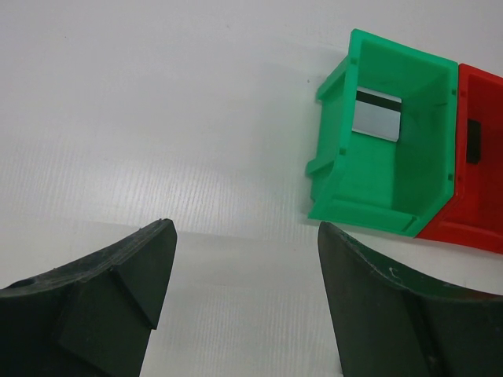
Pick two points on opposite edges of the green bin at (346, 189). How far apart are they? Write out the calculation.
Real size ≈ 18.3 cm
Edges: (373, 228), (398, 44)
Apparent size = √((398 − 373)² + (228 − 44)²) = 186 px
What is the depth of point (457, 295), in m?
0.061
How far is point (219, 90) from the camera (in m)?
0.335
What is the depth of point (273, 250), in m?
0.319
